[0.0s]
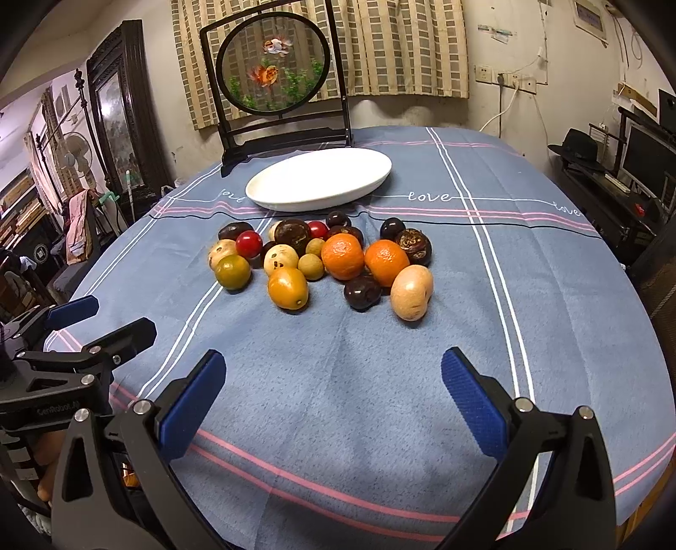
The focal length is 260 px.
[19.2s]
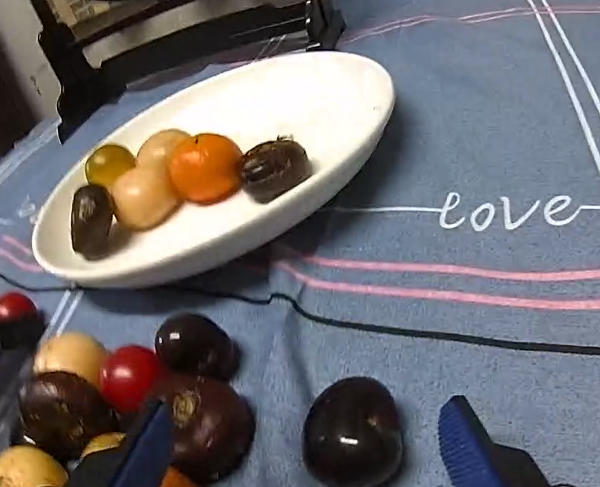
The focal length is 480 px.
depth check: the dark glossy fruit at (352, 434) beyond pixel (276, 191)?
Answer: nope
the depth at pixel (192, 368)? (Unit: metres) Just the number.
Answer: 0.175
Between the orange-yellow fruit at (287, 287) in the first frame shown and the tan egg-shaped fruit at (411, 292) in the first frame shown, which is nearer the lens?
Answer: tan egg-shaped fruit
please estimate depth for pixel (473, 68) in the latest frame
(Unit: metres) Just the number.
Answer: 0.314
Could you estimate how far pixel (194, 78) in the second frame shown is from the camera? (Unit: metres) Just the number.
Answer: 0.514
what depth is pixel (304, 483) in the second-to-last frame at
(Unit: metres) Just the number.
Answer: 0.118
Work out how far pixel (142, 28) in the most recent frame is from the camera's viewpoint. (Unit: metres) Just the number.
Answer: 1.238
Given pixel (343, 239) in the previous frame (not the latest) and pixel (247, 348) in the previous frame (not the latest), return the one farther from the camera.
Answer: pixel (343, 239) in the previous frame (not the latest)
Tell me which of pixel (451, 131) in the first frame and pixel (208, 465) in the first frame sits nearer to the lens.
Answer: pixel (208, 465) in the first frame
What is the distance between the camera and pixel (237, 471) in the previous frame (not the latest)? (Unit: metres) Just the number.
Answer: 0.125
